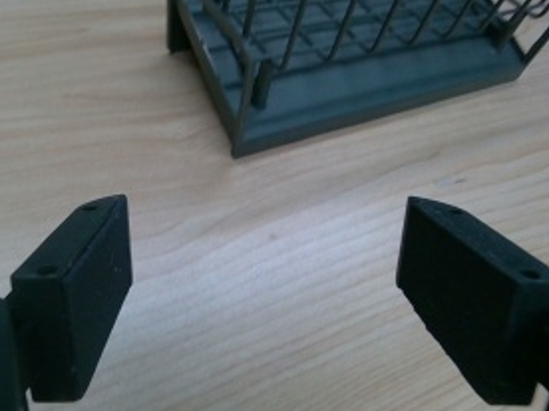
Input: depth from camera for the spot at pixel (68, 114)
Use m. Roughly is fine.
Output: 0.21 meters, roughly.
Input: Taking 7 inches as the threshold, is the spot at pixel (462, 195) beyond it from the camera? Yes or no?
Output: Yes
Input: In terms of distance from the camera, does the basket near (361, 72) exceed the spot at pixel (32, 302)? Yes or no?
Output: Yes
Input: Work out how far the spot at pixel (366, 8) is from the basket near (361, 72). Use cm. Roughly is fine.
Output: Roughly 5 centimeters.
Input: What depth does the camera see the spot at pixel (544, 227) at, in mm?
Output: 245 millimeters, roughly.
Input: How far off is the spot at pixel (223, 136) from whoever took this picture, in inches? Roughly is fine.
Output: Roughly 9 inches.
